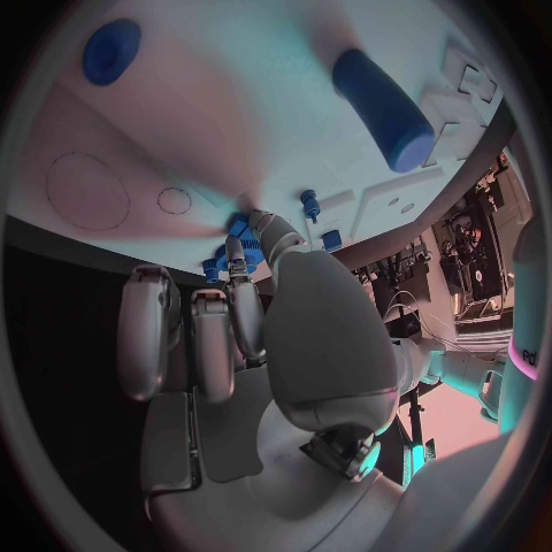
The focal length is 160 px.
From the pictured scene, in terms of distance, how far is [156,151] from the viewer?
46mm

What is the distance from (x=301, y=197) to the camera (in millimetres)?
120

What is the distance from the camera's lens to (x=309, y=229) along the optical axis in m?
0.161

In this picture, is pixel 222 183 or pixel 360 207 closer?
pixel 222 183

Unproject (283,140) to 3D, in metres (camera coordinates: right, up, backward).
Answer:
(0.005, 0.052, -0.063)

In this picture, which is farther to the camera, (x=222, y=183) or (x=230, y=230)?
(x=230, y=230)

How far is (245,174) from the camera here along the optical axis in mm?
76

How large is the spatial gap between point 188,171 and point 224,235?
83mm

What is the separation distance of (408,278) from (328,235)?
1481mm

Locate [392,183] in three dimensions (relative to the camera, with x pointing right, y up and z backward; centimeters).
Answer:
(12.2, 7.5, -11.8)

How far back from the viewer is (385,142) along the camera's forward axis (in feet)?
0.096

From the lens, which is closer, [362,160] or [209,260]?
[362,160]

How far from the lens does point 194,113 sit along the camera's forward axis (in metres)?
0.040

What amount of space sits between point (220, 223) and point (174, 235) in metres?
0.043

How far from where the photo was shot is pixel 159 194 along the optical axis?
3.08 inches

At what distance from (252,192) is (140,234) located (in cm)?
9.8

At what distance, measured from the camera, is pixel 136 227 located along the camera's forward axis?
0.299 ft
